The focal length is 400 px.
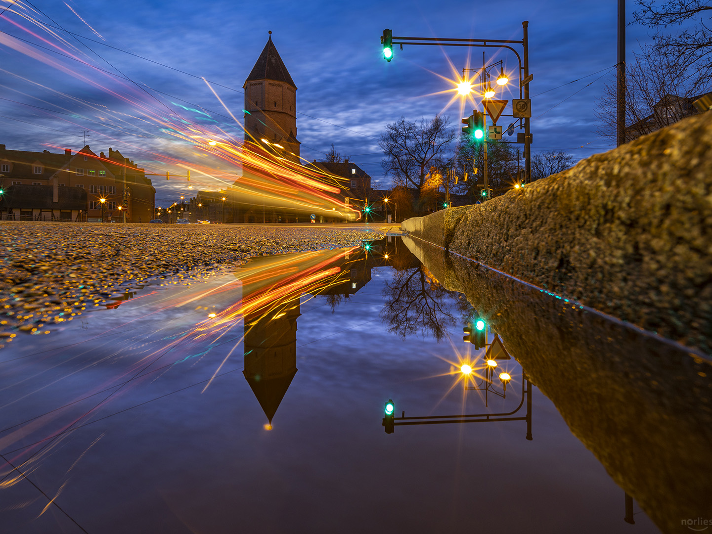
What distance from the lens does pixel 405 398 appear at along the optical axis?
1.58 meters

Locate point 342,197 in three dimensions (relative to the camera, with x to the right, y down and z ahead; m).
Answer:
(-2.53, -13.73, 78.94)

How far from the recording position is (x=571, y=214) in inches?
121

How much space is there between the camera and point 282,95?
66522 millimetres

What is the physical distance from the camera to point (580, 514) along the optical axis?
0.92m

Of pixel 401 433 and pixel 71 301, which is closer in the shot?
pixel 401 433

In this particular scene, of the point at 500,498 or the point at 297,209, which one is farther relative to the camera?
the point at 297,209

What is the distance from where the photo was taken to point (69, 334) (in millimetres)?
2418

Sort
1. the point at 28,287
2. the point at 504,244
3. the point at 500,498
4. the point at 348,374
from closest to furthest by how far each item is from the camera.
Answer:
the point at 500,498 < the point at 348,374 < the point at 28,287 < the point at 504,244

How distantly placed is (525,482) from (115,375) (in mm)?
1713

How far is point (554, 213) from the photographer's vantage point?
344 centimetres

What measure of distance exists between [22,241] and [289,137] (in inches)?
2593

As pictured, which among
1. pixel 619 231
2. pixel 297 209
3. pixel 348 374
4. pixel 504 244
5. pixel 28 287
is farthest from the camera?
pixel 297 209

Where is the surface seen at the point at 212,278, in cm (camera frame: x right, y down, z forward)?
(-179, 14, 504)

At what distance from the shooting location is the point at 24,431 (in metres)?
1.29

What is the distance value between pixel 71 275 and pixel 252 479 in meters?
4.66

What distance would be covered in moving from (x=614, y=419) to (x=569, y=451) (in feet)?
0.86

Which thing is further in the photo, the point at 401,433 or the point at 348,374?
the point at 348,374

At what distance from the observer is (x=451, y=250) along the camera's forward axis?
32.1 ft

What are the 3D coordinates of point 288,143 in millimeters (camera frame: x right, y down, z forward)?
(-11556, -21078, 68511)

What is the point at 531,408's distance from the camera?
1.47 meters

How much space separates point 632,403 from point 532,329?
1.15 metres

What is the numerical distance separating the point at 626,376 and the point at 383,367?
105 centimetres
